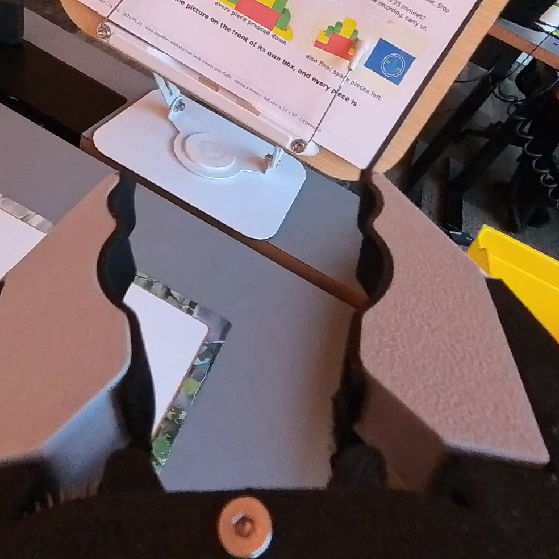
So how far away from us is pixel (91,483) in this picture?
It's roughly 7.4 cm from the lens.
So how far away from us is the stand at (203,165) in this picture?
It's roughly 49.5 cm from the lens.
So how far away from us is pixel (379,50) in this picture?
It's roughly 33.4 cm from the lens.
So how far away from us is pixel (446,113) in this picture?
It's roughly 264.6 cm from the lens.
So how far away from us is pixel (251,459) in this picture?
It's roughly 35.5 cm from the lens.
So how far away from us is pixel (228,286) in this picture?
It's roughly 43.2 cm from the lens.
